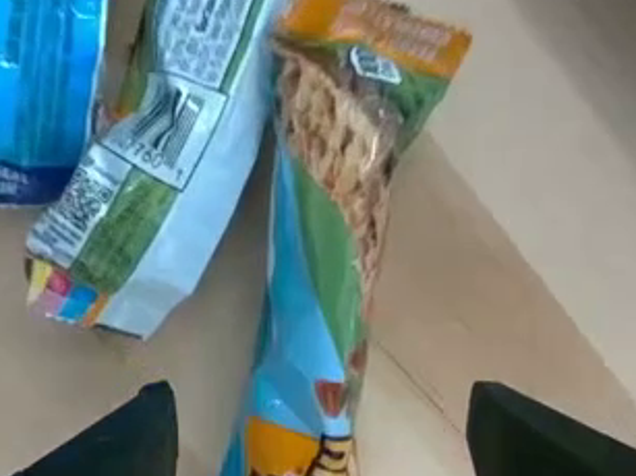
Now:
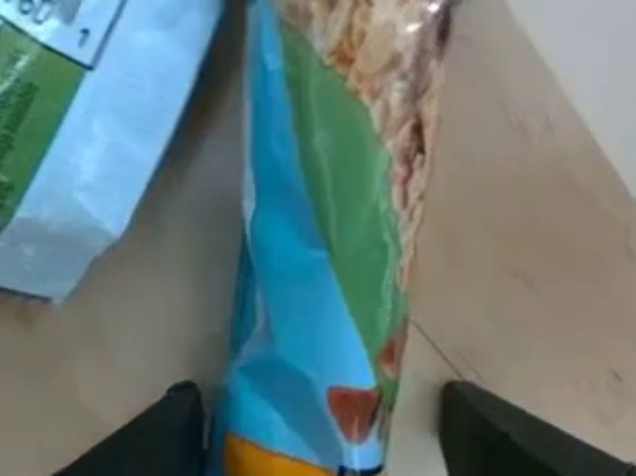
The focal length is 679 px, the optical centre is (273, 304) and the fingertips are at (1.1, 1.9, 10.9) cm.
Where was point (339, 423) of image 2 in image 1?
[321, 405]
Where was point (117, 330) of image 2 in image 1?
[181, 361]
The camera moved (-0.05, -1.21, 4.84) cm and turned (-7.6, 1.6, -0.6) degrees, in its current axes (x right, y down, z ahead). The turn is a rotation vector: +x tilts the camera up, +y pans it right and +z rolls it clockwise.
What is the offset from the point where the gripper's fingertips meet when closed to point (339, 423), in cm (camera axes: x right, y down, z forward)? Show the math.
Match in image 1: (321, 405)
Lens distortion: small
With the camera's turn undone = (321, 405) rotated by (7.6, -1.6, 0.6) degrees = (301, 315)
Disparity in y = 315 - 423 = -108 px
Pixels from centre = 315 - 304 = 11 px
Depth = (focal length * move down - pixels from centre * move ahead) / disparity = (679 * (-1.21) - 11 * 4.84) / (-108) = (-821.59 - 53.24) / (-108) = -874.83 / (-108) = 8.1 cm
Right of the camera = (x - centre x) * depth / focal length = (339 - 273) * 8.1 / 679 = 0.8 cm
Down from the camera = (y - centre y) * depth / focal length = (423 - 304) * 8.1 / 679 = 1.4 cm
Offset = (right, down, depth) - fingertips = (0.8, 1.4, 8.1) - (1.1, 1.9, 10.9) = (-0.3, -0.5, -2.8) cm
Would the fingertips close on that exact spot? maybe
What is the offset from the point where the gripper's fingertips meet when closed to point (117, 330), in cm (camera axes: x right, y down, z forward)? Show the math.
Match in image 1: (181, 361)
Lens distortion: small
With the camera's turn undone = (181, 361) rotated by (7.6, -1.6, 0.6) degrees = (162, 270)
Disparity in y = 270 - 330 = -60 px
Pixels from centre = 270 - 304 = -34 px
Depth = (focal length * move down - pixels from centre * move ahead) / disparity = (679 * (-1.21) - (-34) * 4.84) / (-60) = (-821.59 - (-164.56)) / (-60) = -657.03 / (-60) = 11.0 cm
Right of the camera = (x - centre x) * depth / focal length = (117 - 273) * 11.0 / 679 = -2.5 cm
Down from the camera = (y - centre y) * depth / focal length = (330 - 304) * 11.0 / 679 = 0.4 cm
Offset = (right, down, depth) - fingertips = (-2.5, 0.4, 11.0) - (1.1, 1.9, 10.9) = (-3.6, -1.5, 0.1) cm
Would the fingertips close on that exact spot? maybe
